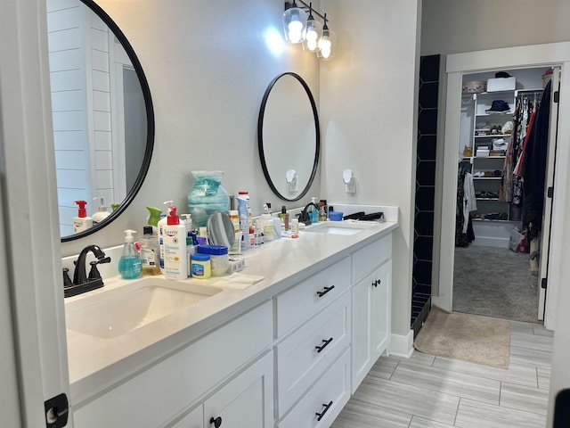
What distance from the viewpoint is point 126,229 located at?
1560 millimetres

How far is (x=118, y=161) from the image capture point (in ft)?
4.98

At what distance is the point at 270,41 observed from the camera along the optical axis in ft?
7.72

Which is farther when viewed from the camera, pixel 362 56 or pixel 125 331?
pixel 362 56

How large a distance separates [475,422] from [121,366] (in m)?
1.93

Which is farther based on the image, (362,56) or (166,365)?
(362,56)

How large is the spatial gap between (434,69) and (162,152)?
2637 mm

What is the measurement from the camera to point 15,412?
1.66ft

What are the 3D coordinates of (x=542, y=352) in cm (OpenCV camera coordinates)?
(172, 92, 288)

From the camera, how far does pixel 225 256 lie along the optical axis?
1.46 m

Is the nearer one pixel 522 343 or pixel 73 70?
pixel 73 70

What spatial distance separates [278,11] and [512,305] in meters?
3.14

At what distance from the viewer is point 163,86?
1.68 meters

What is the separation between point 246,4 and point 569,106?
95.6 inches

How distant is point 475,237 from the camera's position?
259 inches

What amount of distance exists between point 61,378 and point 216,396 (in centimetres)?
64

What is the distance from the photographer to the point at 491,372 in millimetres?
2613

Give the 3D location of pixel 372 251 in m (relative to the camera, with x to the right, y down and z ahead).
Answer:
(0.47, 0.20, 2.33)

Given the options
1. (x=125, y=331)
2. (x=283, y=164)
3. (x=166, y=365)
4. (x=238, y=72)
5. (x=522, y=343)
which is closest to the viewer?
(x=166, y=365)

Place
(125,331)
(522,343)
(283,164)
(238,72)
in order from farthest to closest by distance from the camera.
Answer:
(522,343) > (283,164) > (238,72) > (125,331)

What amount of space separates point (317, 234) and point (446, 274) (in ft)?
6.03

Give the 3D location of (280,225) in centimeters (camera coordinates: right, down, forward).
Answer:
(-2, 6, 230)

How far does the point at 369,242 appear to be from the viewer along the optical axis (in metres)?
2.22
